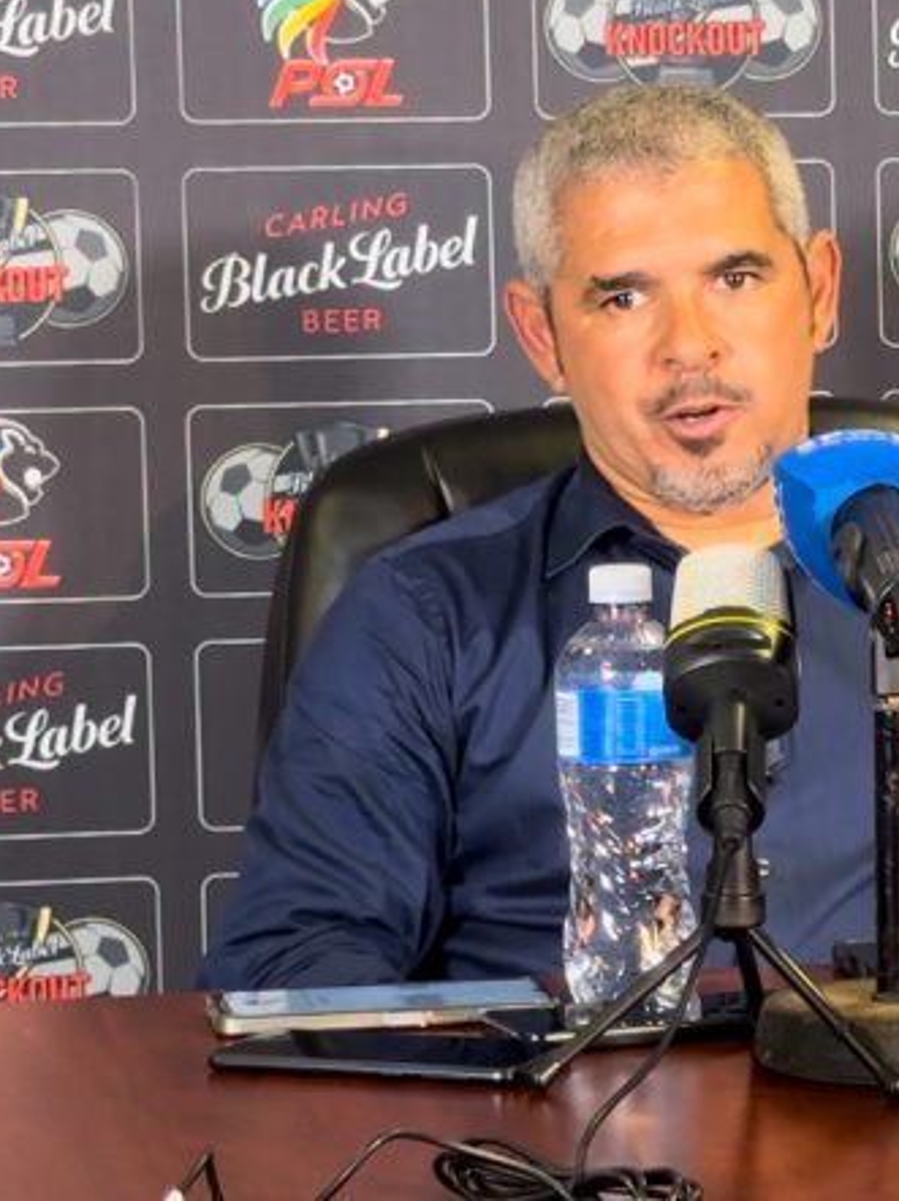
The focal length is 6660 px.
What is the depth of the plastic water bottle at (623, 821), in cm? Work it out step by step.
Edges: (606, 561), (623, 995)
Real size ≈ 22.7 cm
Size in pixels = √((623 − 606)² + (995 − 561)²) = 434 px
Distance = focal length × real size ÷ size in pixels = 6660 × 22.7 ÷ 434 = 348.3 cm
